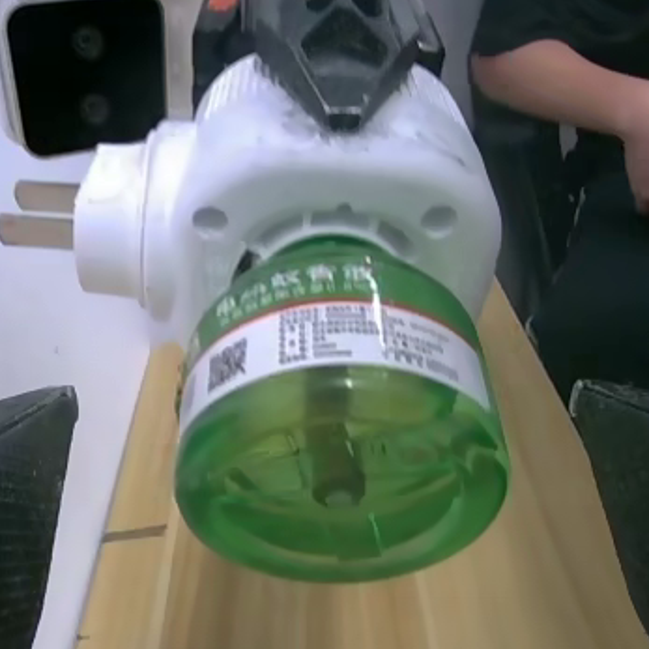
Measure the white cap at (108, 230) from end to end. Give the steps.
Actual size ≈ 2.5 cm
Edge pixels: (106, 292), (113, 147)
Size in pixels = √((113 - 106)² + (292 - 147)²) = 145 px
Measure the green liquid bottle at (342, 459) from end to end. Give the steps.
Actual size ≈ 5.3 cm
Edge pixels: (342, 238), (342, 580)
Size in pixels = 580 - 238 = 342 px
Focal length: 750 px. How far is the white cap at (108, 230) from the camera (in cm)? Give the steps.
Distance = focal length · actual size / size in pixels = 750 · 2.5 / 145 = 12.9 cm
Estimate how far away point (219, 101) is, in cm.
12.5
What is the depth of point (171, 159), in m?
0.12
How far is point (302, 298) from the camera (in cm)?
10.0
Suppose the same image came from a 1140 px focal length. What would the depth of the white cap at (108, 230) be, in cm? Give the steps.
Distance = focal length · actual size / size in pixels = 1140 · 2.5 / 145 = 19.7 cm
